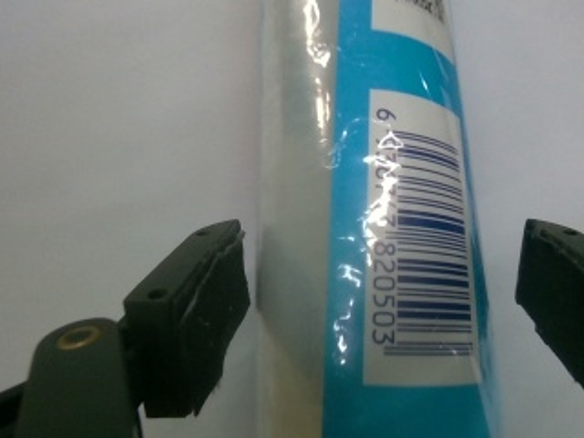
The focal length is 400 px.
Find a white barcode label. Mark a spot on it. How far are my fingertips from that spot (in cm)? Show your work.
Where the fingertips would meet: pixel (379, 241), depth ≈ 11.2 cm
White barcode label: pixel (418, 305), depth ≈ 8.6 cm
Forward = object depth − fingertip depth = 8.6 − 11.2 = -2.6 cm
Right of the fingertips ≈ 0.6 cm
Down from the fingertips ≈ 1.2 cm
Straight-line distance = √(forward² + right² + down²) = √((-2.6)² + 0.6² + 1.2²) = 2.9 cm
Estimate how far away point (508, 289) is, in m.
0.14
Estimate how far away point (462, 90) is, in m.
0.15
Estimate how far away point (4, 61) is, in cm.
13.0
